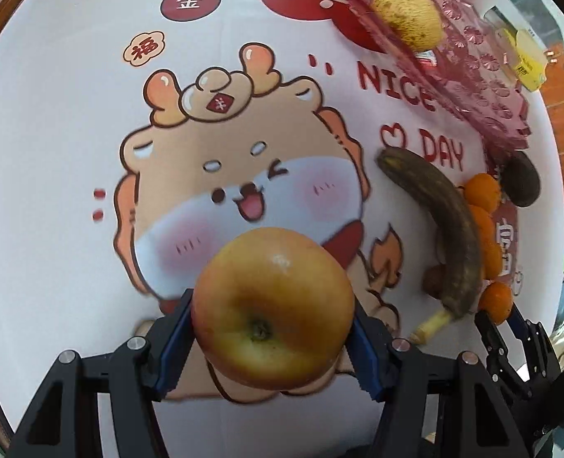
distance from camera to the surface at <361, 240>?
7.0 inches

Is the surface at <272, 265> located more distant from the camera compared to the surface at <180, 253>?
no

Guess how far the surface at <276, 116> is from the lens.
6.5 inches

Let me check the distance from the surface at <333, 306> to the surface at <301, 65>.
7.0 inches

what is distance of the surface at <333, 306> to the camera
3.1 inches

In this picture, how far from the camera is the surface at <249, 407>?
6.2 inches

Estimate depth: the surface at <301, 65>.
6.7 inches

